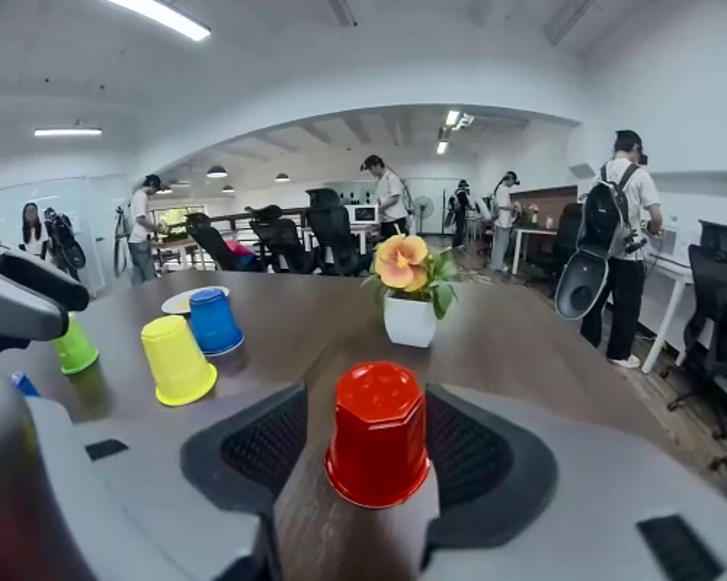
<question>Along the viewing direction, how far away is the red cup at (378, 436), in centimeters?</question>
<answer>9.3 cm.</answer>
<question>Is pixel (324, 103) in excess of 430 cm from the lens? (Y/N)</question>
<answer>N.</answer>
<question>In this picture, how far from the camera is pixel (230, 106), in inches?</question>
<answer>87.9 in.</answer>
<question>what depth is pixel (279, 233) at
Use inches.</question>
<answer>72.4 in.</answer>
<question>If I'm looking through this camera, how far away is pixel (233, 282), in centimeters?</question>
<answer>56.9 cm.</answer>
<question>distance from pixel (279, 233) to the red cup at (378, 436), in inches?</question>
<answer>78.2 in.</answer>
